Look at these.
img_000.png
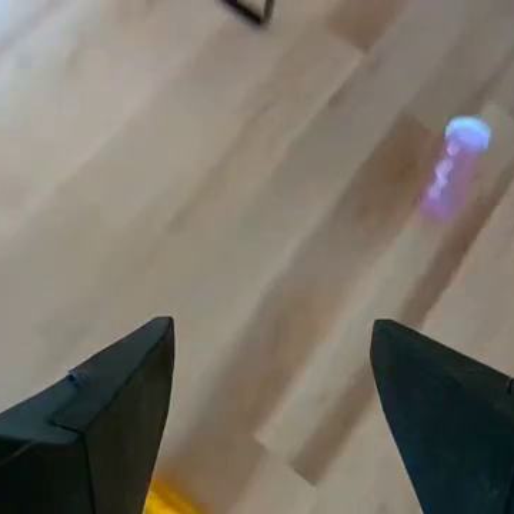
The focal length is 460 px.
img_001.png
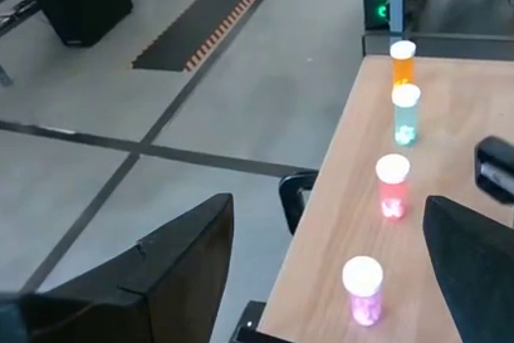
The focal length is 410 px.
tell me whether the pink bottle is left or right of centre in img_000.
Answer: Right.
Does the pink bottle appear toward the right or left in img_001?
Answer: Right.
